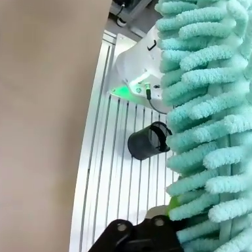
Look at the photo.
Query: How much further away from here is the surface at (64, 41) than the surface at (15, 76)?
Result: ~42 millimetres.
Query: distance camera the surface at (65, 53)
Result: ~308 millimetres.
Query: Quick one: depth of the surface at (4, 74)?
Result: ~260 millimetres.
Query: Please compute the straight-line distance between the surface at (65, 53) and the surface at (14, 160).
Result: ~156 millimetres.
